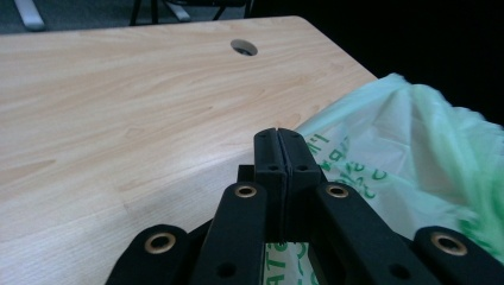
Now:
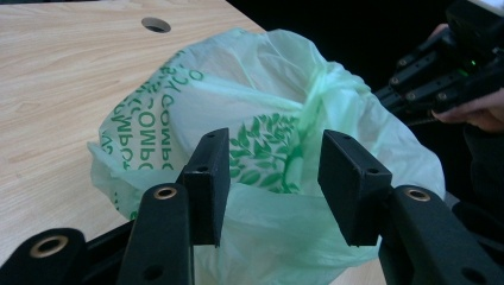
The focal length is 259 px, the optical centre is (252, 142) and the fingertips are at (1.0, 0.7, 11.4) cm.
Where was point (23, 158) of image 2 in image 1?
[129, 187]
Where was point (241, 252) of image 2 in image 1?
out of view
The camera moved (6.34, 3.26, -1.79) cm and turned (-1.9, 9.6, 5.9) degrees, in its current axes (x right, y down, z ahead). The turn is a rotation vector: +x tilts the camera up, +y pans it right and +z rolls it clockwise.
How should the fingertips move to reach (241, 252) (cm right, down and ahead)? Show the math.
Match in image 1: out of view, so can't triangulate
Estimated depth ≈ 10.9 cm
Right of the camera = (x - centre x) * depth / focal length = (241 - 252) * 10.9 / 259 = -0.5 cm
Down from the camera = (y - centre y) * depth / focal length = (252 - 142) * 10.9 / 259 = 4.6 cm
From the fingertips = (right, down, depth) - fingertips = (-0.5, 4.6, 10.9) - (1.0, 0.7, 11.4) = (-1.5, 3.9, -0.5) cm
Between the fingers? no
